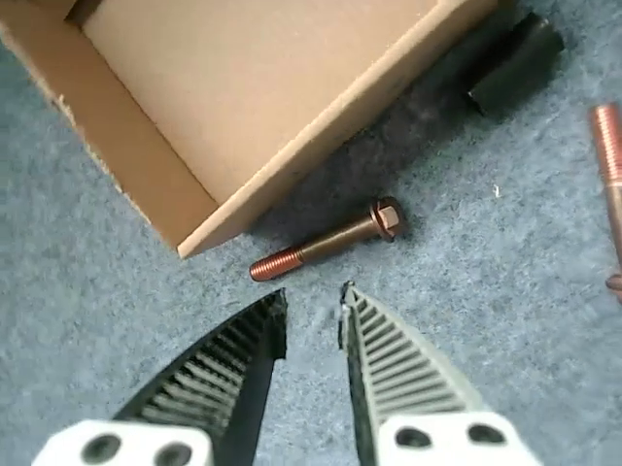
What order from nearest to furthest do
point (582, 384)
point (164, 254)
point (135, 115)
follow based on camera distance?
point (582, 384)
point (135, 115)
point (164, 254)

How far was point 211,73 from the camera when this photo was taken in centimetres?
19.8

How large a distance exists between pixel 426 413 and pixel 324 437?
0.508 feet

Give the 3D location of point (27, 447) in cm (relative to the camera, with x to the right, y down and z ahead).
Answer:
(-18.2, 13.9, 28.2)

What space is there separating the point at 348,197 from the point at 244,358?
0.106m

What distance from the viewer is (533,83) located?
166 millimetres

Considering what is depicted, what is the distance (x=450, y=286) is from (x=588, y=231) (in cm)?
5.6

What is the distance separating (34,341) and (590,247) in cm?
29.3

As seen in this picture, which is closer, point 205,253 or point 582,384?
point 582,384

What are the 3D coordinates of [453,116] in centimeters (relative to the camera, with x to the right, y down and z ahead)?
(5.7, -4.6, 17.5)

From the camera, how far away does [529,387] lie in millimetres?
185

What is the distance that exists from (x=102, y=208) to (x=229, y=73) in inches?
3.92

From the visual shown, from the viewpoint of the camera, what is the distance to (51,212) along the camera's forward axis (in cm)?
24.0

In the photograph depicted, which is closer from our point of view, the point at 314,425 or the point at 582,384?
the point at 582,384

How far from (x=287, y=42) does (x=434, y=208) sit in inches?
3.70

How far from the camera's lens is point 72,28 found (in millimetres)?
206

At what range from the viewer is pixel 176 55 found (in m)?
0.201

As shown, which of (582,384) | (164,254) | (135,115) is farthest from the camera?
(164,254)

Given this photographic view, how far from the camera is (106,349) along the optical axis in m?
0.247

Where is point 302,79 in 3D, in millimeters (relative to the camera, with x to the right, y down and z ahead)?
(-3, -65, 187)

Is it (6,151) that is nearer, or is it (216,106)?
(216,106)

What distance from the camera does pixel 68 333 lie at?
0.252 metres

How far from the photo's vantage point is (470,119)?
0.568ft
